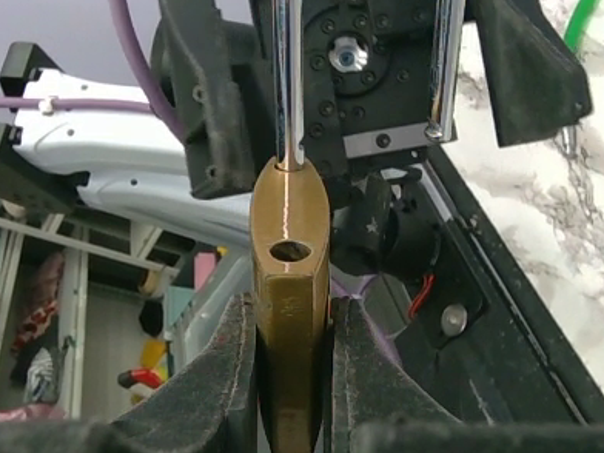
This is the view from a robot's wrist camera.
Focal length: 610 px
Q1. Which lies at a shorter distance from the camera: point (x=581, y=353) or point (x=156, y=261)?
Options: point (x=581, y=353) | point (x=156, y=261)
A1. point (x=581, y=353)

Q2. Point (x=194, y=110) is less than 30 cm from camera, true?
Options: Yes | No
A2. Yes

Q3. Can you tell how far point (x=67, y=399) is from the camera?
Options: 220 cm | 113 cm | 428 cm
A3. 220 cm

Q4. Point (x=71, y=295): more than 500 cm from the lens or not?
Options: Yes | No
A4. No

